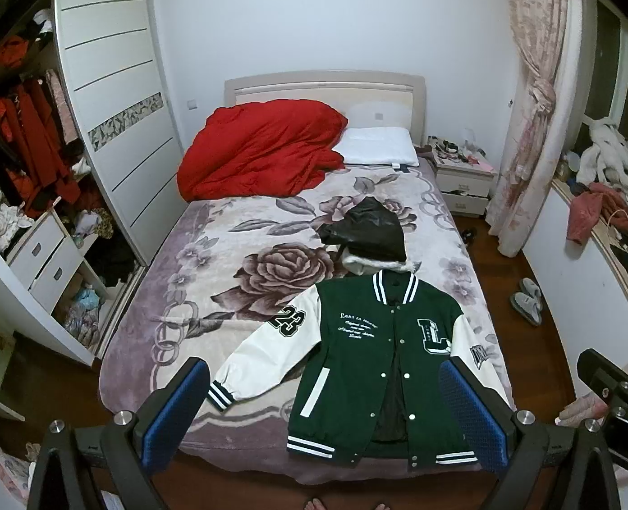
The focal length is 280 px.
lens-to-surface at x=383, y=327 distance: 0.84 m.
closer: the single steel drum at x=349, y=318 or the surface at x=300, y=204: Not visible.
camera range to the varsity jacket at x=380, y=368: 0.74 m.
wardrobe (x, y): x=114, y=120
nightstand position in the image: x=461, y=181
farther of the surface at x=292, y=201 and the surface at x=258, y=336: The surface at x=292, y=201.
